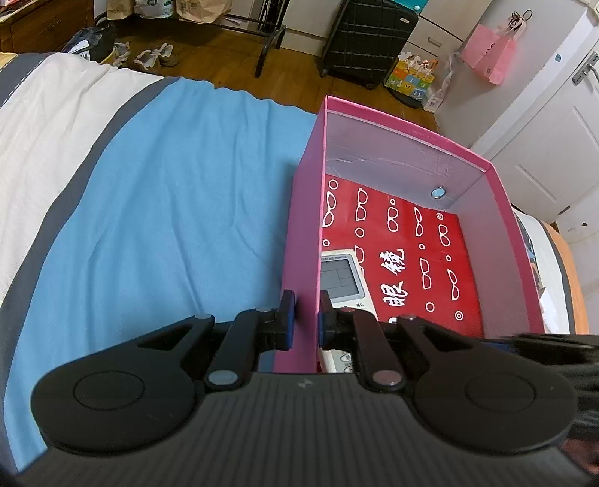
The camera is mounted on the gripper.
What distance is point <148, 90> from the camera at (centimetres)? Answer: From the lens, point <148, 90> is about 31.1 cm away.
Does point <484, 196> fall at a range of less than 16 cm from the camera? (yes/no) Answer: no
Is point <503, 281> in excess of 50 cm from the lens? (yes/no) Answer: no
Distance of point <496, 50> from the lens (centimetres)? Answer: The camera sees point <496, 50> at a depth of 86.0 cm.
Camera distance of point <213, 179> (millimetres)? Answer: Looking through the camera, point <213, 179> is about 270 mm away.
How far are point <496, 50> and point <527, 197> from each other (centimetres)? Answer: As the crow flies, point <496, 50> to point <527, 197> is 87.1 cm.
